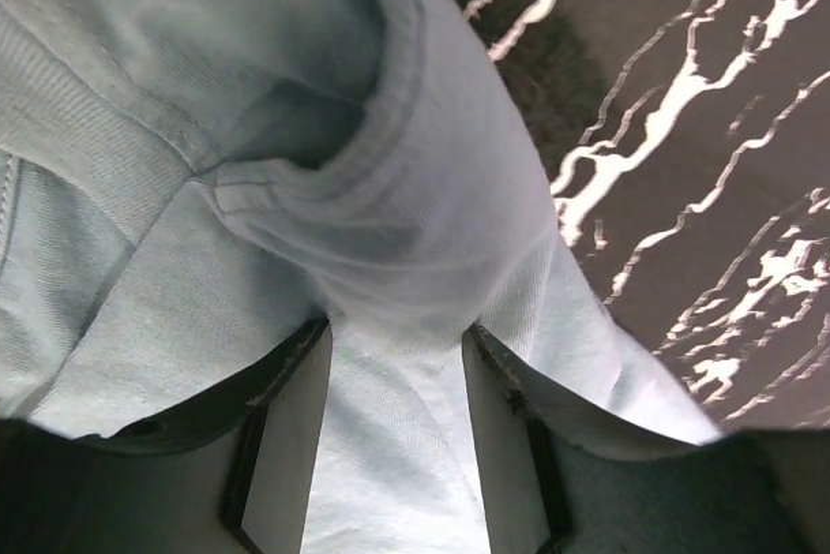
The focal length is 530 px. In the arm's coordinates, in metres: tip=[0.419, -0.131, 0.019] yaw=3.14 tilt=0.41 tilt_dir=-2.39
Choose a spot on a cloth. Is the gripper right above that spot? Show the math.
Cloth: pixel (236, 138)
Spot straight below the gripper: (379, 305)
Gap right in the image ≈ -0.033 m
Gap up in the image ≈ 0.052 m
Image right, in the arm's axes = (cos(yaw), sin(yaw)) = (cos(3.14), sin(3.14)) = (-1.000, 0.002)
Image up, in the arm's axes = (-sin(yaw), cos(yaw)) = (-0.002, -1.000)
Move = gap right × image right + gap up × image up = -0.033 × (-1.000, 0.002) + 0.052 × (-0.002, -1.000) = (0.033, -0.052) m
Goal = tip + move = (0.419, -0.131) + (0.033, -0.052) = (0.452, -0.183) m
Distance to move = √(0.033² + (-0.052)²) = 0.062 m
Lined up (within 0.02 m)? 0.062 ≥ 0.02, so no
